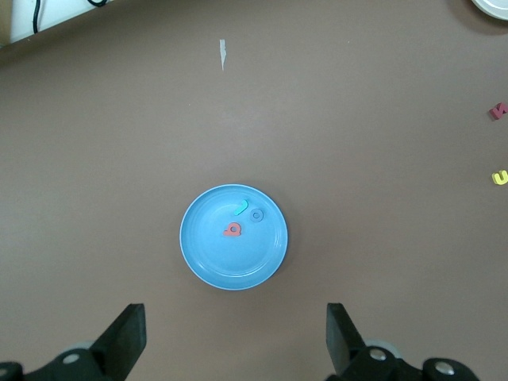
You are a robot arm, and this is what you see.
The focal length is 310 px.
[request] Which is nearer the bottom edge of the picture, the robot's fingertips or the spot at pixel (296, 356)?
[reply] the spot at pixel (296, 356)
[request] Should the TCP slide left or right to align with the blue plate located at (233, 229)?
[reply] left
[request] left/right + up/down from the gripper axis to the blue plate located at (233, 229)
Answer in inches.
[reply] 1.3 in to the left and 1.6 in down
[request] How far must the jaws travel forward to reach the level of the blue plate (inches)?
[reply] 16.1 in
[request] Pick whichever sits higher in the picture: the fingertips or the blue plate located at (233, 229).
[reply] the blue plate located at (233, 229)
